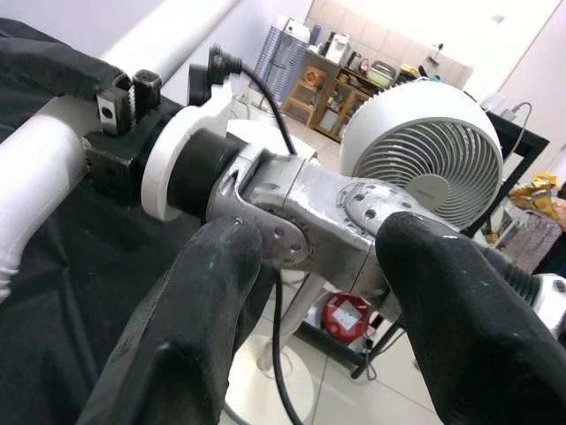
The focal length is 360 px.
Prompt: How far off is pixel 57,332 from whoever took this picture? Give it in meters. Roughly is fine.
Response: 0.21 meters.

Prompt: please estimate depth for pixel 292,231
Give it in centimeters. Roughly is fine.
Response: 17 centimeters.

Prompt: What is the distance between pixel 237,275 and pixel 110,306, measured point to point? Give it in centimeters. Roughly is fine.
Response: 21 centimeters.

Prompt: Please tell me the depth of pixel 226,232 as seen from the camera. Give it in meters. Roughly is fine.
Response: 0.09 meters.

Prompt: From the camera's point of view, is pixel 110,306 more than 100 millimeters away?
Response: Yes.

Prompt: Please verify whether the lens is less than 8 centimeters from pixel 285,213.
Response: No.

